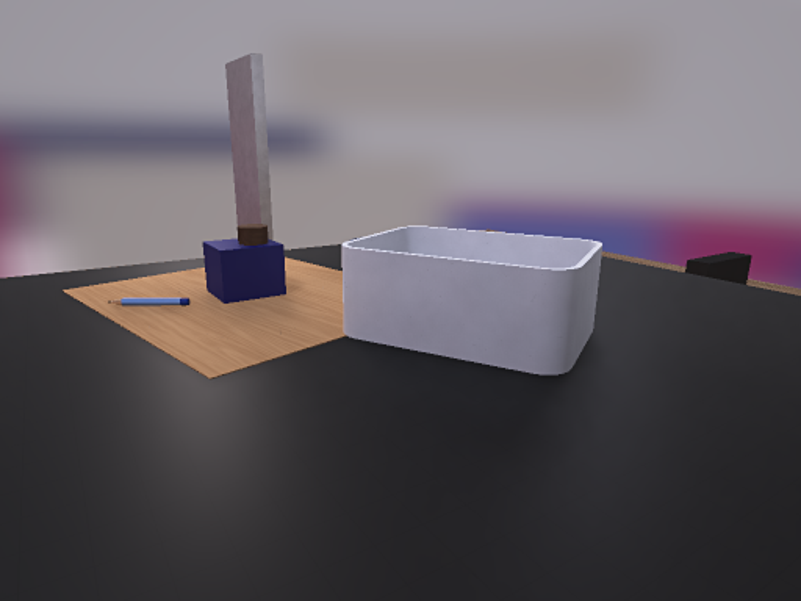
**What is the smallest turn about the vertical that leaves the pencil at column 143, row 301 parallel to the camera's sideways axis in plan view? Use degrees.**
2

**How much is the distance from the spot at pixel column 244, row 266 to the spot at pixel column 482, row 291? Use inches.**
11.7

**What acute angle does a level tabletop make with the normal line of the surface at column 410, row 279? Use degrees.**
0

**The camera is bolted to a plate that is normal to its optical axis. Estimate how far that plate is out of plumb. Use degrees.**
16

